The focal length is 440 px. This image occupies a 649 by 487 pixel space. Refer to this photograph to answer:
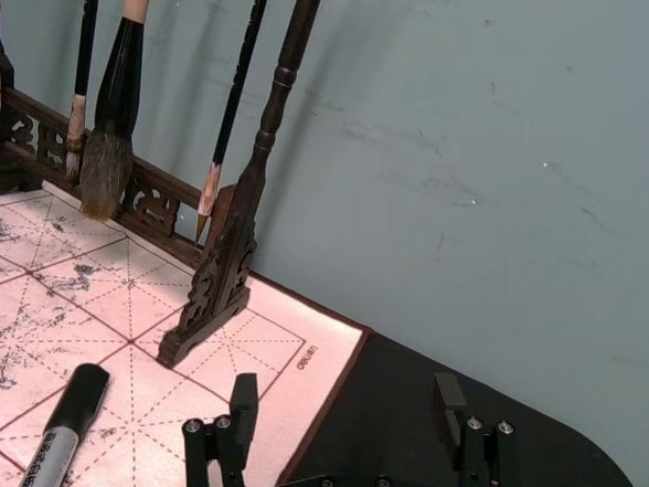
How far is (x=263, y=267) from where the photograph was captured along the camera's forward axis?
1.473ft

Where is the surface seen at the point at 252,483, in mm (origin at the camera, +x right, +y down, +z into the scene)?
(-42, 138, 247)

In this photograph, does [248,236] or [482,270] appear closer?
[248,236]

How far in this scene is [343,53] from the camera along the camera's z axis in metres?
0.368

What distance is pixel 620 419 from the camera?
397 millimetres

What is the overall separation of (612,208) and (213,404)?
0.340 meters

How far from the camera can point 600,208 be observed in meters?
0.350

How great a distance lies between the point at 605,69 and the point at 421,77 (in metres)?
0.135

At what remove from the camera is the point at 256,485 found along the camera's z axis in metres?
0.247

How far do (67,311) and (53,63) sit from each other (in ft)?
0.949

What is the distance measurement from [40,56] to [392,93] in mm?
367

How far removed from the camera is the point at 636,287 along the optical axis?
0.360 meters

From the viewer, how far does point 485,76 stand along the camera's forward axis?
346 mm

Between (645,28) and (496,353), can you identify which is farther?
(496,353)

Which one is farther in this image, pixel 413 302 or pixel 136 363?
pixel 413 302

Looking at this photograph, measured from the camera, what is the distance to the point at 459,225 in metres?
0.385

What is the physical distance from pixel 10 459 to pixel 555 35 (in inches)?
17.26

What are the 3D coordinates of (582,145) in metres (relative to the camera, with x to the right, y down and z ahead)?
(0.203, -0.077, 0.341)

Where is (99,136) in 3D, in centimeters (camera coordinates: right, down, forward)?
(-15.0, -7.2, 29.0)

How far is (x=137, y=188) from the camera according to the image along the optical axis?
1.072ft

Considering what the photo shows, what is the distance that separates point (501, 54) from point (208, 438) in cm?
34.0
